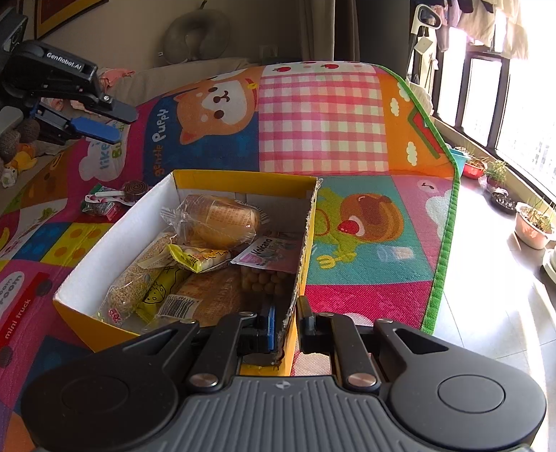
What's the spatial distance between the colourful play mat located at x=315, y=114 and the bagged bread roll located at x=222, y=222?
1) 16.3 centimetres 2) 26.0 centimetres
Answer:
2
What's the spatial distance between the spiral chocolate lollipop located at x=134, y=188 and the surface at x=307, y=144?
1) 54.2 centimetres 2) 27.1 centimetres
Answer:
2
What's the spatial distance between the small green-red packet located at x=100, y=208 and the tiled floor located at x=495, y=301?
1) 136.1 centimetres 2) 361.5 centimetres 3) 221.8 centimetres
Answer:
1
What's the spatial distance between the surface at x=458, y=126 and the yellow cardboard box located at x=243, y=177?
1) 318.2 centimetres 2) 199.5 centimetres
Answer:
1
What's the spatial distance between the surface at x=363, y=158 and the surface at x=164, y=85?
1) 177.2 centimetres 2) 93.3 centimetres 3) 49.2 centimetres
Answer:
2
What's the spatial distance between the surface at x=83, y=348 and the surface at x=75, y=178?
1) 38.6 centimetres 2) 82.5 centimetres 3) 176.1 centimetres
Answer:
1
Which is farther from the spot the photo was taken from, the yellow cardboard box located at x=243, y=177 or the bagged bread roll located at x=222, y=222?
1) the yellow cardboard box 2) the bagged bread roll
Answer:
1
